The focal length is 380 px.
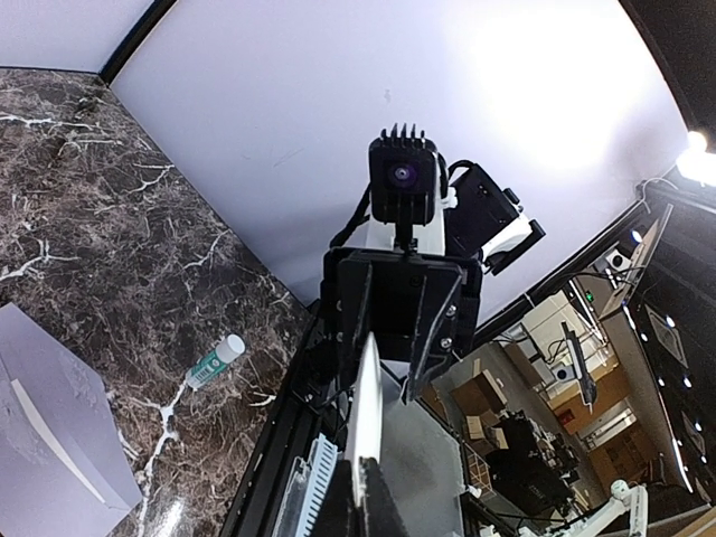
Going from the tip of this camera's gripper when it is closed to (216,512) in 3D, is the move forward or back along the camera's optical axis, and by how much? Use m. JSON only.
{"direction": "back", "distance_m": 0.019}

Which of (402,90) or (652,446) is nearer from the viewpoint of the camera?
(402,90)

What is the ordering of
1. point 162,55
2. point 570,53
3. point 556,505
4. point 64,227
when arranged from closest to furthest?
point 64,227 → point 570,53 → point 162,55 → point 556,505

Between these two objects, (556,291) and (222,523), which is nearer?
(222,523)

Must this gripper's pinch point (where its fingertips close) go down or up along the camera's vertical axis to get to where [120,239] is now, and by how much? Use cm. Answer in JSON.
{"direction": "up", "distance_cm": 9.5}

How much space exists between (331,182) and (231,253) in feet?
0.788

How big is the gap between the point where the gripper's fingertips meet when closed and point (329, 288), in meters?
0.176

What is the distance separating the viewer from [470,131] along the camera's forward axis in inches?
26.79

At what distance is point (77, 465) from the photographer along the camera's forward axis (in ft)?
0.779

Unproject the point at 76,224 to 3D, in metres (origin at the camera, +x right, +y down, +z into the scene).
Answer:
(-0.344, -0.058, 0.400)

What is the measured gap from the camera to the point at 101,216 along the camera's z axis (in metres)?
0.445

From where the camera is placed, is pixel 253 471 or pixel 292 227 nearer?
pixel 253 471

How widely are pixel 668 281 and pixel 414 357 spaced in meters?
5.586

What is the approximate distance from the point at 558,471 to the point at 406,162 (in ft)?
12.880

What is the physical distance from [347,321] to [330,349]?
0.424 m

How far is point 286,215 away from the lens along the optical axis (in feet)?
2.551

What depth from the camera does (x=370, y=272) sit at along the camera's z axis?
22.2 centimetres

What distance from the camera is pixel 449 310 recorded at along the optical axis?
21.3 cm

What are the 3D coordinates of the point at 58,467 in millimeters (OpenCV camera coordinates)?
(-236, 161, 222)

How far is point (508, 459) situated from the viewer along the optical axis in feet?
9.746

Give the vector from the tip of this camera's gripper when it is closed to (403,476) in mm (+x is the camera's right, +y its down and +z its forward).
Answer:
(97, 317, 529)

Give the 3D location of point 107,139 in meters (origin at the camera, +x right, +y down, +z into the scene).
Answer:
(-0.415, -0.226, 0.548)

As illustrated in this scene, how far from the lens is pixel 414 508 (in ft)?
1.891

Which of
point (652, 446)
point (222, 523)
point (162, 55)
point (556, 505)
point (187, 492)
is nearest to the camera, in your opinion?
point (222, 523)

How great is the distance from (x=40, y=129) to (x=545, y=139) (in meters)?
0.885

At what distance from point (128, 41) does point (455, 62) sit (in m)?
0.706

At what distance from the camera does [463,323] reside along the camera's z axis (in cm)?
24.6
